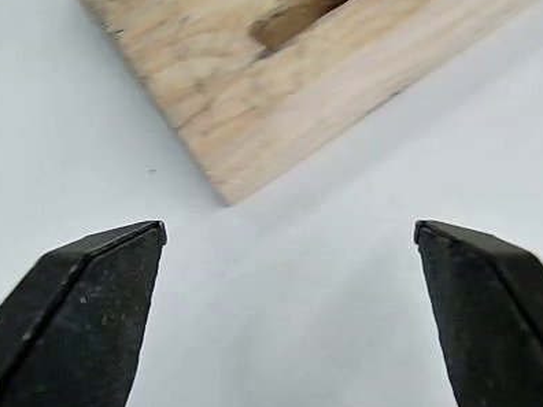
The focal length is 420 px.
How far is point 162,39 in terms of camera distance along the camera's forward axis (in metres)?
0.13

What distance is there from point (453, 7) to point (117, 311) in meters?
0.12

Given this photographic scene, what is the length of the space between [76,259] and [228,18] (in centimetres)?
8.6

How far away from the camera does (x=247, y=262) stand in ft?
0.39

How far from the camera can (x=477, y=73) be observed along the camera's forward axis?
130 millimetres

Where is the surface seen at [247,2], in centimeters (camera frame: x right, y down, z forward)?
(-0.7, -6.0, 12.6)

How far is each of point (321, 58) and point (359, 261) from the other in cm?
5.6

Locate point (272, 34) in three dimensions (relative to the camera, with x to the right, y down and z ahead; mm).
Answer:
(0, -51, 126)

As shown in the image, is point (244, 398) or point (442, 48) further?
point (442, 48)

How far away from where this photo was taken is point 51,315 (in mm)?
61

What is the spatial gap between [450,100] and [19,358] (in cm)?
12.6

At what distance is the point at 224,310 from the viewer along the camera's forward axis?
11.5 cm

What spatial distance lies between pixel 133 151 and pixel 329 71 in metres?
0.08

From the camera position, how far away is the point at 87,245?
3.03 inches

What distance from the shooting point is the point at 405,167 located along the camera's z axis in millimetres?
122

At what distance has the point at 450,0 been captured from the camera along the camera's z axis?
0.12 meters

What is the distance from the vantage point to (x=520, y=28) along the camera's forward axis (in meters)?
0.14

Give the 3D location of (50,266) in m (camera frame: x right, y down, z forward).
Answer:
(-0.035, 0.010, 0.069)

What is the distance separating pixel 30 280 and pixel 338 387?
0.230ft
